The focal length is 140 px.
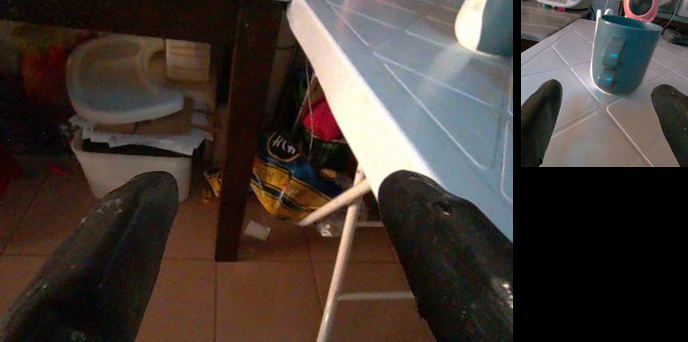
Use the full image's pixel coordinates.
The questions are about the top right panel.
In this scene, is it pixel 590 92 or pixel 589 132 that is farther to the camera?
pixel 590 92

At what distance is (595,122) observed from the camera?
141 millimetres

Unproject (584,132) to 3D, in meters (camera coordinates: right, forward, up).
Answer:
(-0.018, 0.128, -0.045)

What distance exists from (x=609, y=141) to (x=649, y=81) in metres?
0.148

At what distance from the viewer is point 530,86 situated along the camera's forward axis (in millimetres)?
168

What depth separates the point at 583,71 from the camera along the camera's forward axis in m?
0.226

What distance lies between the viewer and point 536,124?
62 mm

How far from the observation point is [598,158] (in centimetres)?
11.2

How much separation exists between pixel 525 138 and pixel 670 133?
0.074 meters

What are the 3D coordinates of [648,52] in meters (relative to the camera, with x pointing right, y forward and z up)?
(0.052, 0.169, 0.037)

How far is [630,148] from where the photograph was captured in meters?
0.127

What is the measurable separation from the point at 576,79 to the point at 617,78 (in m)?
0.066

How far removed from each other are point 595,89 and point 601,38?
0.067 m

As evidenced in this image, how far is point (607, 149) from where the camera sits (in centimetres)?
12.1

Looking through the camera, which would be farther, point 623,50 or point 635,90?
point 635,90

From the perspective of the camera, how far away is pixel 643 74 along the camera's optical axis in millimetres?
195

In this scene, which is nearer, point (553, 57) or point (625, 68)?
point (625, 68)
